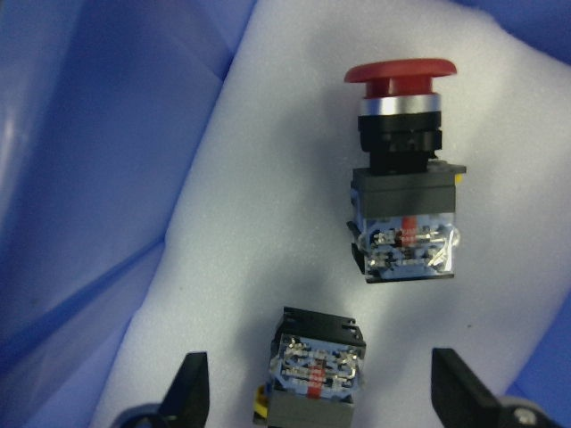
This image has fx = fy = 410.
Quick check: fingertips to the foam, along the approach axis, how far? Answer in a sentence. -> To be level with the foam, the gripper must still advance 3.2 cm.
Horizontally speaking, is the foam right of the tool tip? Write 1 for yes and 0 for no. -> 0
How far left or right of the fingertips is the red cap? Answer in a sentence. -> The sideways correction needed to align the end effector with the red cap is 2.6 cm to the right.
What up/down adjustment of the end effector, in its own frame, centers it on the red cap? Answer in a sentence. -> The vertical component of the red cap's offset from the gripper axis, in the wrist image, is 10.7 cm up.
